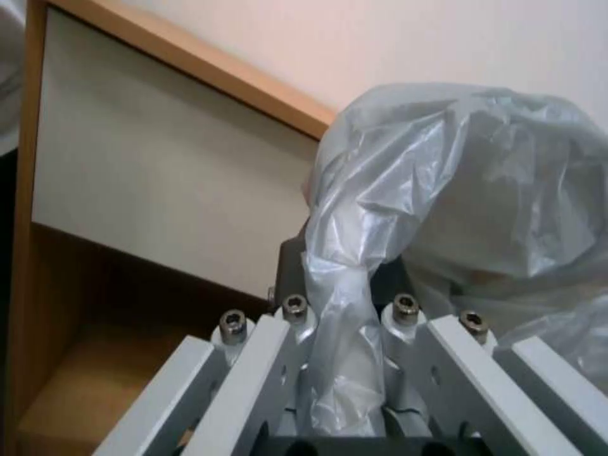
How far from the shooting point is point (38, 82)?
0.249 metres

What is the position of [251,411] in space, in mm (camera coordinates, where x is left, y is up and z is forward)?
(11, -29, 67)

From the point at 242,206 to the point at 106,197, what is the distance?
0.124 metres

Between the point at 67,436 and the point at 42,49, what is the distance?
0.333 metres

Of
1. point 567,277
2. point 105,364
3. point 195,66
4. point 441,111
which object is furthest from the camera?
point 105,364

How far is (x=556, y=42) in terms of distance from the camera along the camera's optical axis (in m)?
0.645

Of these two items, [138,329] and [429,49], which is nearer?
[138,329]

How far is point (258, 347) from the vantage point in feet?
0.268

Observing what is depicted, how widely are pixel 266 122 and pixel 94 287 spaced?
0.391m

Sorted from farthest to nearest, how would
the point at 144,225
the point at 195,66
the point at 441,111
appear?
the point at 144,225 > the point at 195,66 > the point at 441,111

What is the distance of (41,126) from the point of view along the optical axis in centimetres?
25.9

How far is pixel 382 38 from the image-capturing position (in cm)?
59.1

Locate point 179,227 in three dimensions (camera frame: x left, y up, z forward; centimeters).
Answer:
(12.2, 0.2, 30.3)

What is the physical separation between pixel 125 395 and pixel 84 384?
0.176 ft

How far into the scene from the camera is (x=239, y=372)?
75 mm

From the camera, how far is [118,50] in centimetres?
25.0

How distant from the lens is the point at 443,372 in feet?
0.262

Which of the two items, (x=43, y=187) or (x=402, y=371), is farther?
(x=43, y=187)

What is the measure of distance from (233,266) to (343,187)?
0.760 ft

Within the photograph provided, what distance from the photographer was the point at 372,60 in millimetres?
599

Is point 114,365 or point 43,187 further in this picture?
point 114,365

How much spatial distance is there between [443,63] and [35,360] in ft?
2.464

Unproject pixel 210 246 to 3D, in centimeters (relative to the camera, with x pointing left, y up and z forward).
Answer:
(9.5, -1.3, 31.4)
